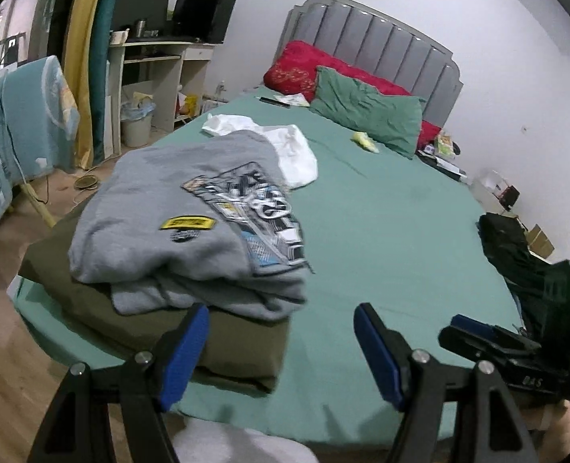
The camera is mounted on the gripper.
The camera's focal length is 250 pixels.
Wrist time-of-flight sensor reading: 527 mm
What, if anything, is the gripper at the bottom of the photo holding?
Nothing

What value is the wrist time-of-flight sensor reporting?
527 mm

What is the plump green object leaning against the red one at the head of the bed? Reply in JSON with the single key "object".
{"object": "pillow"}

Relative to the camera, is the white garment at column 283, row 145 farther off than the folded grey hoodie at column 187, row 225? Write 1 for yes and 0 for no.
1

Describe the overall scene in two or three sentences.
This is a bedroom with a large bed covered by a plain green sheet, with red and green pillows by a grey panelled headboard. A grey garment with a printed graphic lies on top of an olive one on the bed, and a white cloth lies just beyond them. A light-coloured desk and yellow and teal curtains are in the background, and black gripper parts with blue tips reach in from the bottom and right.

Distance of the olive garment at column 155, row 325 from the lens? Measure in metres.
0.188 metres

